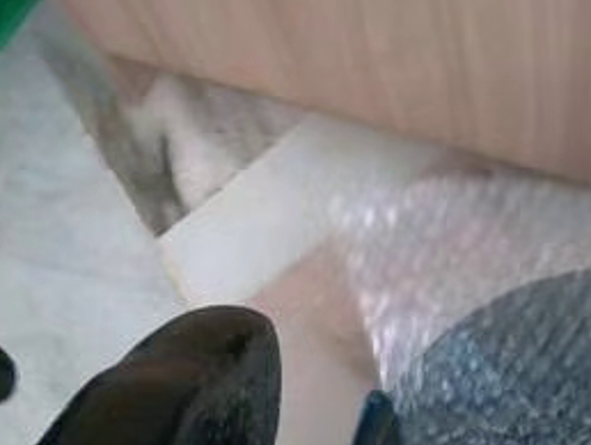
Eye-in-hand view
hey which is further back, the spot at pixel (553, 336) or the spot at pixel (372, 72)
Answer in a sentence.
Between the spot at pixel (372, 72) and the spot at pixel (553, 336), the one that lies farther from the camera is the spot at pixel (372, 72).
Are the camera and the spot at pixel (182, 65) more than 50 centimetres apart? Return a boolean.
true
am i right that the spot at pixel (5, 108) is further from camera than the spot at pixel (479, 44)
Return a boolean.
true
